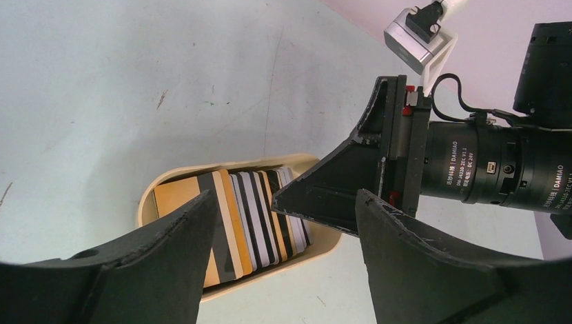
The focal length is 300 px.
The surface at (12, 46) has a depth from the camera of 23.5 centimeters.
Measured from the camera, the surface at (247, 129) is 32.6 centimeters away.
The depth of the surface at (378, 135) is 18.3 centimeters.
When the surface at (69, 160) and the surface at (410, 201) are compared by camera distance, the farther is the surface at (69, 160).
